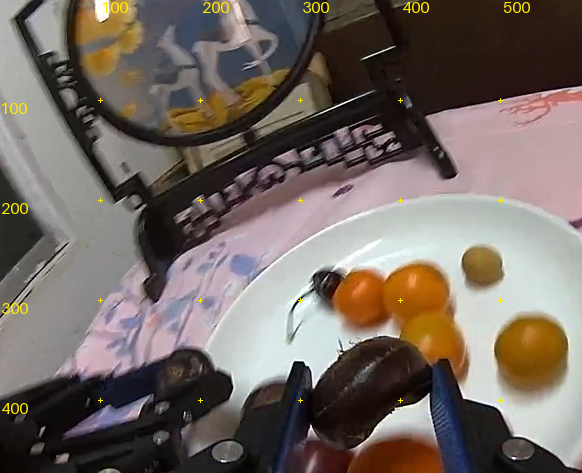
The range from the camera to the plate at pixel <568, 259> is 19.3 cm.
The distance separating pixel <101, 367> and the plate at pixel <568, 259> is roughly 46.1 cm.
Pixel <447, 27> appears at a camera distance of 91.9 cm.
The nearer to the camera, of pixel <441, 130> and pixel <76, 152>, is pixel <441, 130>.
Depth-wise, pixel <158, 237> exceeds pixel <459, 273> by 26.7 cm.
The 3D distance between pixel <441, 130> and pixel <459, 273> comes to 28.9 cm.
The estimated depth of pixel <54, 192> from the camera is 120.1 cm.
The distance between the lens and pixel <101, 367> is 42.3 cm.
